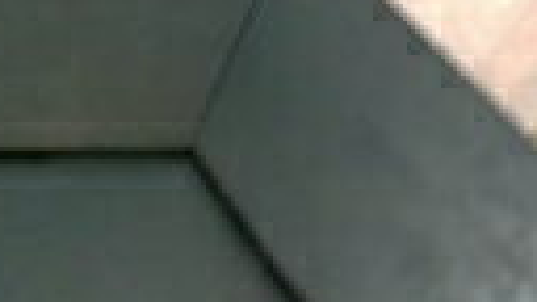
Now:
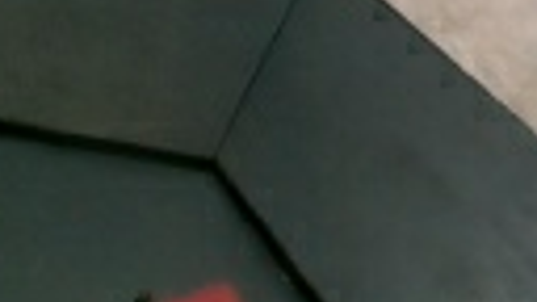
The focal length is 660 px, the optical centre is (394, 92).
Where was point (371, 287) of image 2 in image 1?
[339, 273]
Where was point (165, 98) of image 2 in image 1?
[140, 97]
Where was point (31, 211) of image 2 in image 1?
[12, 241]
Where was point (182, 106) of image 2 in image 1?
[157, 102]
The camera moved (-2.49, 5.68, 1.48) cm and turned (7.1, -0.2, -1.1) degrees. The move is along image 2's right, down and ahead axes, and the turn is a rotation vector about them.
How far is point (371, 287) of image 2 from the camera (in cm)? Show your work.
In image 1: (339, 273)
Lens distortion: small, but non-square pixels can throw off triangulation
Depth by eye ≈ 44.7 cm
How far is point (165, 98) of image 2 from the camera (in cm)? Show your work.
In image 1: (140, 97)
Lens distortion: small
Corrected for the turn = (140, 97) rotated by (-7.1, 0.2, 1.1) degrees = (140, 174)
Disparity in y = 174 - 98 = 76 px
Pixels from centre = 174 - 92 = 82 px
Depth = (focal length * move down - pixels from centre * move ahead) / disparity = (660 * 5.68 - 82 * 1.48) / 76 = (3748.8 - 121.36) / 76 = 3627.44 / 76 = 47.7 cm
